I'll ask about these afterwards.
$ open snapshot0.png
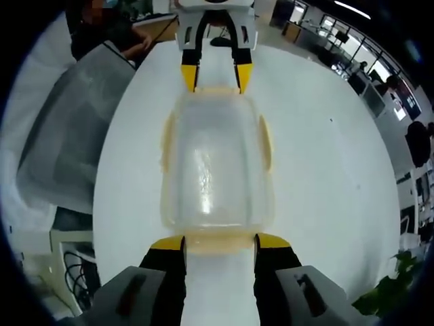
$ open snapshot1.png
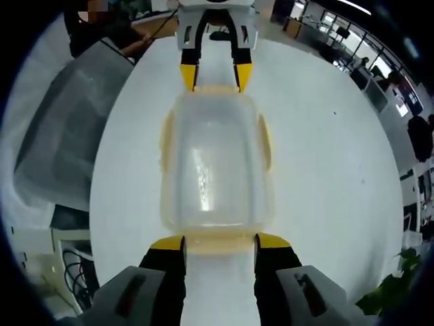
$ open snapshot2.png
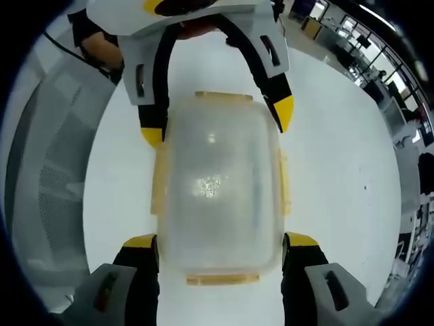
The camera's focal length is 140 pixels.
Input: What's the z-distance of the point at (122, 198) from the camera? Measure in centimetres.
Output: 16.5 cm
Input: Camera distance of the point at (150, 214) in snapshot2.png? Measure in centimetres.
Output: 16.5 cm
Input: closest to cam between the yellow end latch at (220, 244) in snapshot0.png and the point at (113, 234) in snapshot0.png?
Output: the yellow end latch at (220, 244) in snapshot0.png
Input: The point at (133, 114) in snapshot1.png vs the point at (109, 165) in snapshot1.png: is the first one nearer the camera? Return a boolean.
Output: false
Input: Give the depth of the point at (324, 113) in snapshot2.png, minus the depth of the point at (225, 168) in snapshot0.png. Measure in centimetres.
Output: 5.9 cm
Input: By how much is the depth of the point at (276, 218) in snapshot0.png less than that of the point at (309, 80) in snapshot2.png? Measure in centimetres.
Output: 7.3 cm
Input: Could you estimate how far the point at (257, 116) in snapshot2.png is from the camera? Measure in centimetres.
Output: 18.6 cm
